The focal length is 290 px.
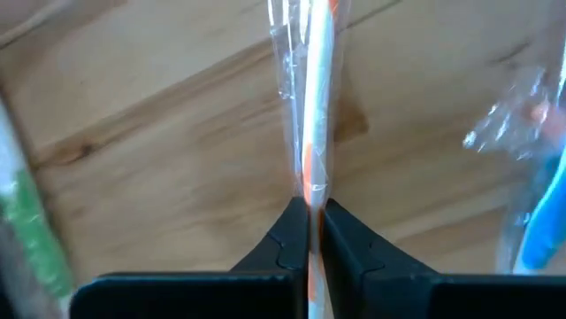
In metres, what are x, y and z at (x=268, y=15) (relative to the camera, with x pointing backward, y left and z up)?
(-0.095, 0.005, 0.049)

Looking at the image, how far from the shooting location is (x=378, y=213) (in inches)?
4.26

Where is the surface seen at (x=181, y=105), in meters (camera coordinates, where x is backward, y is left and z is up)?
(-0.107, 0.038, 0.021)

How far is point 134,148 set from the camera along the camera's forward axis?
4.44 inches

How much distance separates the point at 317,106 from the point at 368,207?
4.3 centimetres

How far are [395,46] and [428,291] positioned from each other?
0.08 metres

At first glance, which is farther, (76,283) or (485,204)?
(76,283)

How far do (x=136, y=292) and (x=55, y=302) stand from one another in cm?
13.8

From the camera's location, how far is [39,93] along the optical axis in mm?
112

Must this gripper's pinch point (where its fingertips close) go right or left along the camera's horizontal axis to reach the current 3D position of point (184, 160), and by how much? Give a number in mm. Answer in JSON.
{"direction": "left", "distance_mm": 49}

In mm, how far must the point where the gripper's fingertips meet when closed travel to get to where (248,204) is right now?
25

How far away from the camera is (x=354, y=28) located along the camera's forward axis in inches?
3.67

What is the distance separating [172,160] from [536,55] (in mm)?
130

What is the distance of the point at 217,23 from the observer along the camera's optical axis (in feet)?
0.32

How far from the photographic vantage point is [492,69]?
0.09 meters

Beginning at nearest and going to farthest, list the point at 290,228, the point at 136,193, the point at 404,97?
the point at 290,228, the point at 404,97, the point at 136,193

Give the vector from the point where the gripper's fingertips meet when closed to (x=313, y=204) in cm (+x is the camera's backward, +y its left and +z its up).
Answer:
(1.4, 0.1, 0.5)

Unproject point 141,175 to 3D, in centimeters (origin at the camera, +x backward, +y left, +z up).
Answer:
(-11.6, 5.8, -0.6)

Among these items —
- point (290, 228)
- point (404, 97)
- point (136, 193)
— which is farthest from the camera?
point (136, 193)

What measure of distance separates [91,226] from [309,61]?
0.12 m

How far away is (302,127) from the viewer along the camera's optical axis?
10.3 centimetres

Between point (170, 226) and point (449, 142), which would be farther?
point (170, 226)

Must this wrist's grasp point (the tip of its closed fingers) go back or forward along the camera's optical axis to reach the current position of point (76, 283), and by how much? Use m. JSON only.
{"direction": "forward", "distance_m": 0.023}

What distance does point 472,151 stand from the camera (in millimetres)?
98

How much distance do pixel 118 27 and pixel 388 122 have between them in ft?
0.34

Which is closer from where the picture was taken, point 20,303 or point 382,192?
point 382,192

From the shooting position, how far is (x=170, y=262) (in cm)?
12.5
